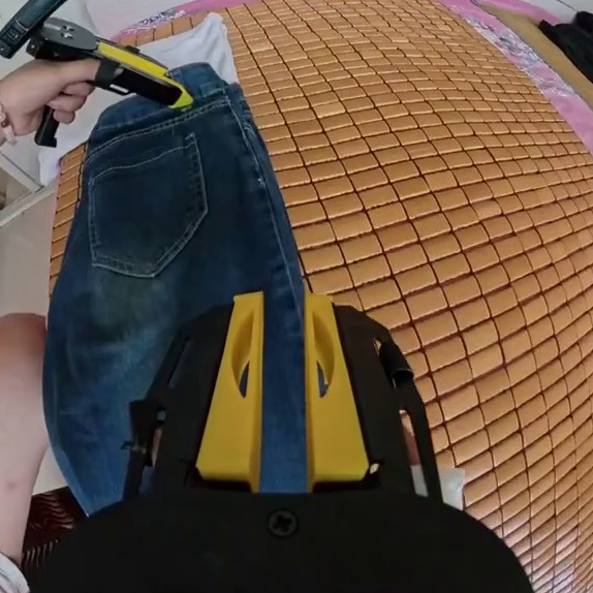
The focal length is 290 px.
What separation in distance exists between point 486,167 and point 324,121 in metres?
0.237

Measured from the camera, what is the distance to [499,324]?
0.281 m

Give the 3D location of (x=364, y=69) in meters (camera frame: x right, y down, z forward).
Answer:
(0.116, -0.376, 0.390)

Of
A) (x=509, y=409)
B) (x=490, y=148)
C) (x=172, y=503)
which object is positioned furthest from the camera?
(x=490, y=148)

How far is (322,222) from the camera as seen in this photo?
0.313 m

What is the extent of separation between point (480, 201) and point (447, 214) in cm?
6.3

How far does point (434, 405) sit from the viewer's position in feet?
0.857

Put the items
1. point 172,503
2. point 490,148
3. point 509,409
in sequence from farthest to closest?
point 490,148 > point 509,409 > point 172,503

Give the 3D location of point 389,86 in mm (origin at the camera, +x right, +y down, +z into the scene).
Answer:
(152, -334, 379)

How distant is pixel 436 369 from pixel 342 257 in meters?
0.151

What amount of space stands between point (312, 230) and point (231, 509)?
29.0cm

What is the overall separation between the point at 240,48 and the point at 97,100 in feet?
0.917

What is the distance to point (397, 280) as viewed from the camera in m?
0.294

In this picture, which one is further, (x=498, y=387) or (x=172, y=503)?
(x=498, y=387)

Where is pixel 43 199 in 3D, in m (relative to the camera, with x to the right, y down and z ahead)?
(-1.233, -0.478, 1.044)

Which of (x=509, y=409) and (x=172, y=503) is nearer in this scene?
(x=172, y=503)

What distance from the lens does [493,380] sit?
266 mm

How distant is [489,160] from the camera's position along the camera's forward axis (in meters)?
0.343

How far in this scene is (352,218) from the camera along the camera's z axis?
1.027 feet

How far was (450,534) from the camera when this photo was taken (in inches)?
1.58

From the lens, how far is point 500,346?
0.904 feet

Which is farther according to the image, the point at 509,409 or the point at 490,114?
the point at 490,114
